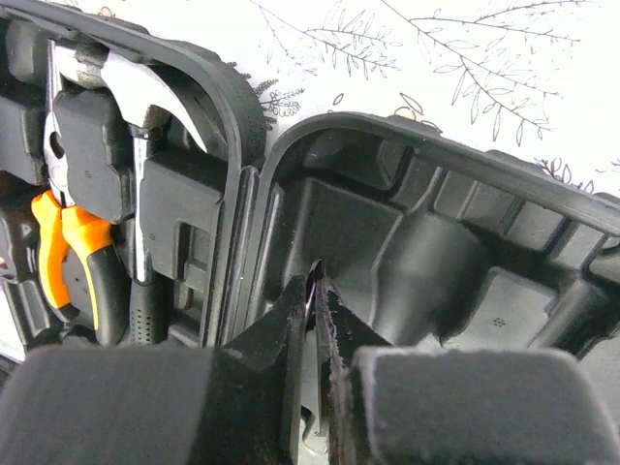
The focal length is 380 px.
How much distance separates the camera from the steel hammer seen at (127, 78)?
13.3 cm
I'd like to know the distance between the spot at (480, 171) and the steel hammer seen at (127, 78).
12.1 cm
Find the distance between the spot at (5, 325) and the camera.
31.6 cm
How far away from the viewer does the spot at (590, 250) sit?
11.3 cm
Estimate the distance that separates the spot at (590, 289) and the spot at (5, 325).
40.4 cm
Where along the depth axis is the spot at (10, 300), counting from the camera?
22.6 cm
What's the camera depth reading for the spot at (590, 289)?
11.4 cm
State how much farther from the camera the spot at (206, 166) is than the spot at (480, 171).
5.1 cm
